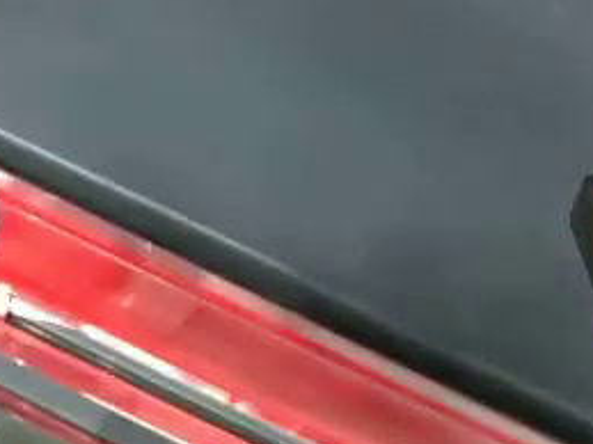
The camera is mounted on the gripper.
> How far back from the lens is the point at (291, 316) (inches)?
7.4 in
> How far away does the point at (580, 300) sit from the point where this was shot (inches)?
7.9 in
> Tell me the distance from the viewpoint to the point at (282, 200). Answer in inches.
7.7 in
> How much distance lies between the point at (51, 168) and the point at (509, 159), point to point (inches)?
4.9 in
> How far back from the lens is the point at (509, 159) (inches)?
8.4 in
